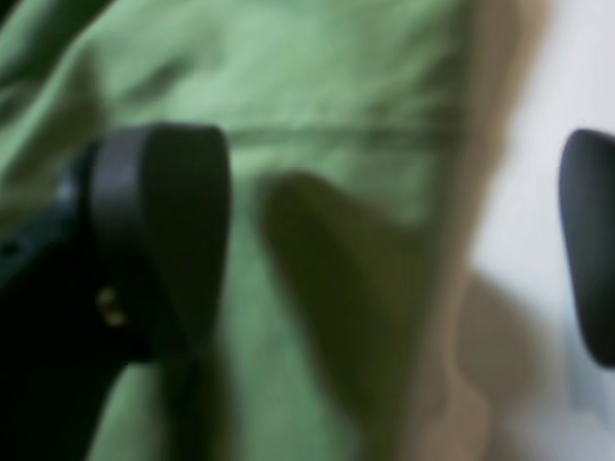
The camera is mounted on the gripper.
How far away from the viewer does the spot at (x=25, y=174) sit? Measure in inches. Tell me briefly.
Seen from the camera, the spot at (x=25, y=174) lies at a depth of 6 in.
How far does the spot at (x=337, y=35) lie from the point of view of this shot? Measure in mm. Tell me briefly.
The spot at (x=337, y=35) is at a depth of 111 mm.
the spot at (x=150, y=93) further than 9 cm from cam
Yes.
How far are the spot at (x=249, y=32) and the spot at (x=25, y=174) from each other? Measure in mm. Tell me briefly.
Taking depth into account, the spot at (x=249, y=32) and the spot at (x=25, y=174) are 65 mm apart.
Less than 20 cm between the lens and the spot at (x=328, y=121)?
Yes.
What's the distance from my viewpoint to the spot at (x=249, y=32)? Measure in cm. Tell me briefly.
Looking through the camera, the spot at (x=249, y=32) is about 12 cm away.
